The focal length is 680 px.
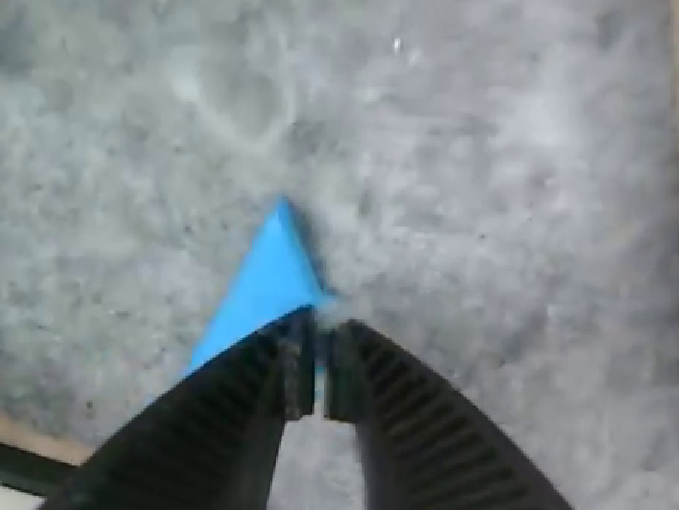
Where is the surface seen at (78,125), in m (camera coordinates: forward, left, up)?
(0.114, 0.044, 0.022)

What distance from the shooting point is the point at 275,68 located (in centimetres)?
10.7

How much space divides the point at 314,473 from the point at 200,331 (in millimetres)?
46

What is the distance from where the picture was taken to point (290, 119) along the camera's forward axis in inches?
4.40

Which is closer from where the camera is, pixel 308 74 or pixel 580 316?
pixel 308 74

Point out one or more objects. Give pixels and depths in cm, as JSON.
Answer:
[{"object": "blue triangle", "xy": [262, 288], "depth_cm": 12.7}]

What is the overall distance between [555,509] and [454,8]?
7.0 cm

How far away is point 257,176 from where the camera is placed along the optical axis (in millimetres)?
118

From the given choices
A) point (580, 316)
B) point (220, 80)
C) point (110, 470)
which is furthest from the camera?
point (580, 316)

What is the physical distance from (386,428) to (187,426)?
0.028 metres

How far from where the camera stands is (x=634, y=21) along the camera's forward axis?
10.0cm

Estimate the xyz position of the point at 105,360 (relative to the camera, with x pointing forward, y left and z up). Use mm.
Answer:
(143, 48, -22)

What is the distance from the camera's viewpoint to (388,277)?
0.128 m

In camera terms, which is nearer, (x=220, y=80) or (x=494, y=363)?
(x=220, y=80)

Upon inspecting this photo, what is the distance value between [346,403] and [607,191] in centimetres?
5.7

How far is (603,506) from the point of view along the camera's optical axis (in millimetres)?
160

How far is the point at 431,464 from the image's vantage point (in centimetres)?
9.3

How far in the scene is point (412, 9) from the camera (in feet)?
0.331
